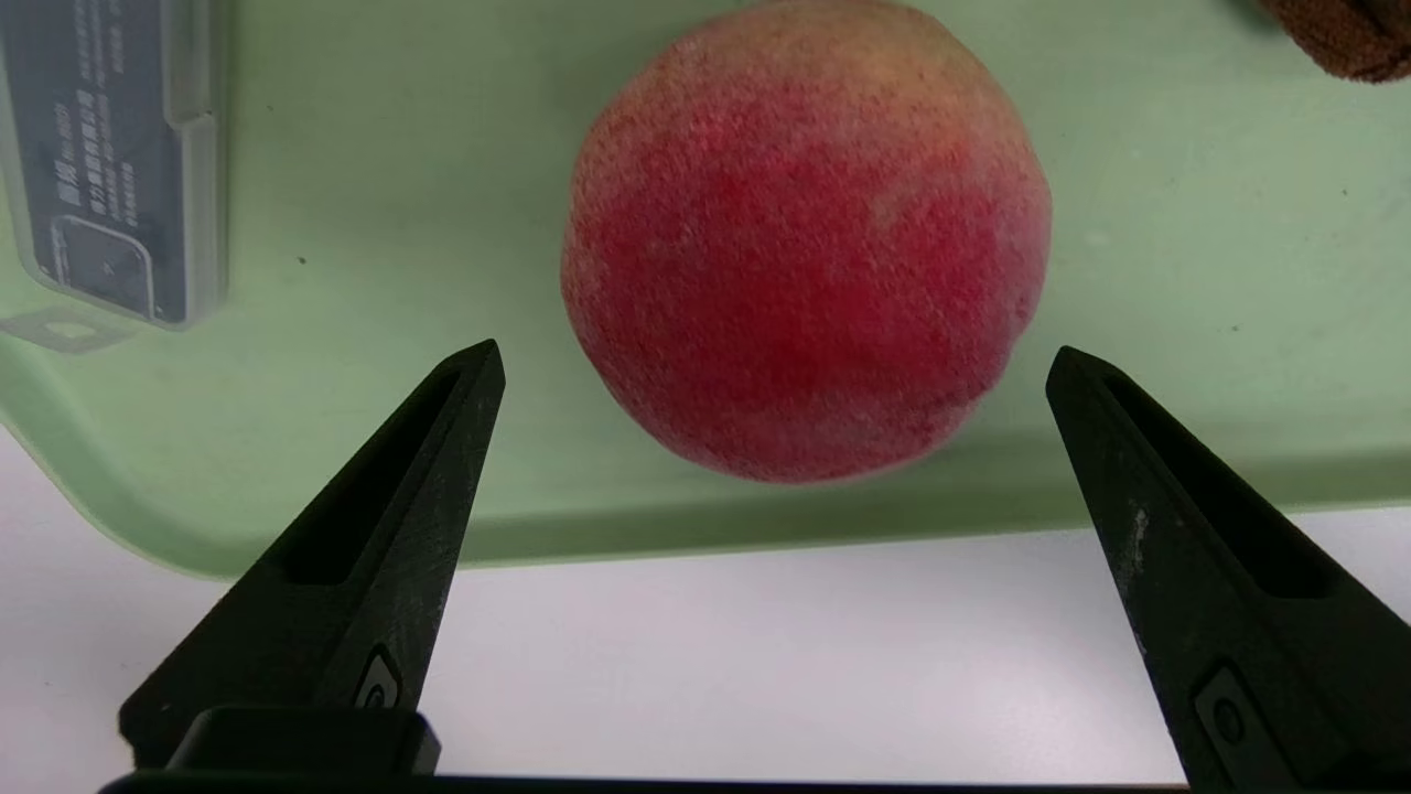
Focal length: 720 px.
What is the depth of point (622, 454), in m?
0.18
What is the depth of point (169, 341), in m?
0.18
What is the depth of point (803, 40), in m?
0.09
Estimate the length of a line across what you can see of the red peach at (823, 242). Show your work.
Real size ≈ 6.4 cm
Endpoints: (564, 242), (1049, 242)
Apparent size = 1049 - 564 = 485 px
